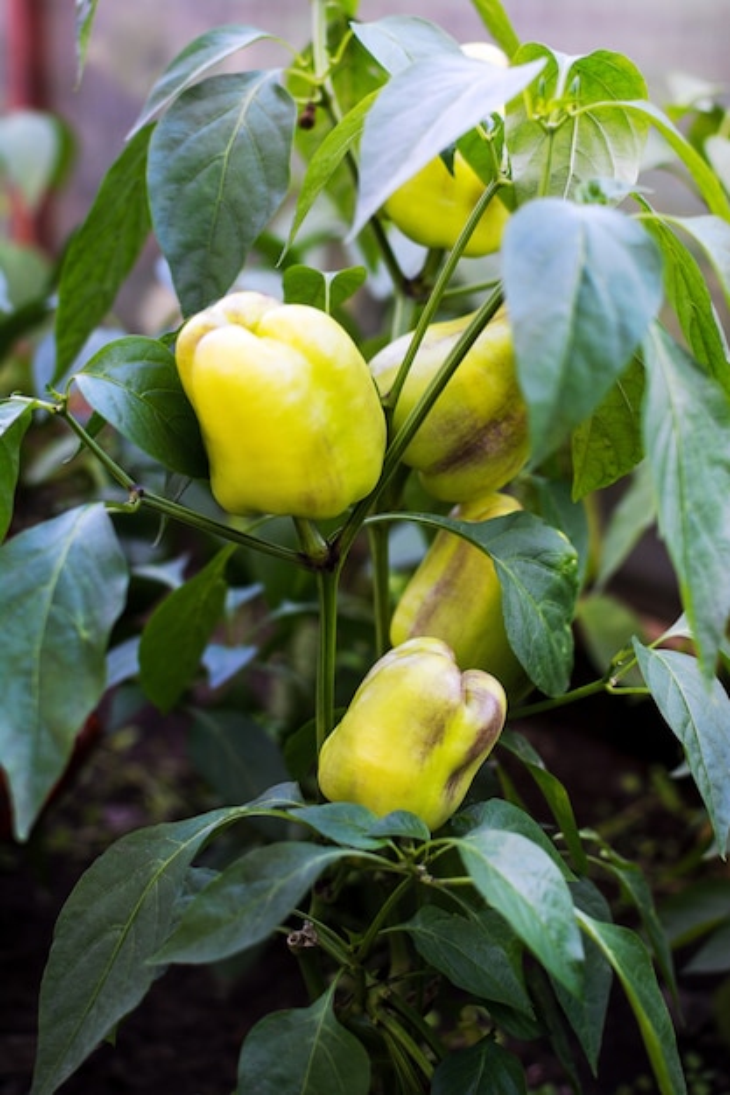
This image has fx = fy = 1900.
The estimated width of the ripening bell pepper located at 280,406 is 2.8 inches.
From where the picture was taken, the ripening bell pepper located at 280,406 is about 28.3 inches away.
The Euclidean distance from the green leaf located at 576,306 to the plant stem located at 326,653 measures 9.4 inches.
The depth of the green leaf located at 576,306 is 24.1 inches.
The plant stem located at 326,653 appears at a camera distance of 31.5 inches.
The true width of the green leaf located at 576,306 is 1.9 inches.
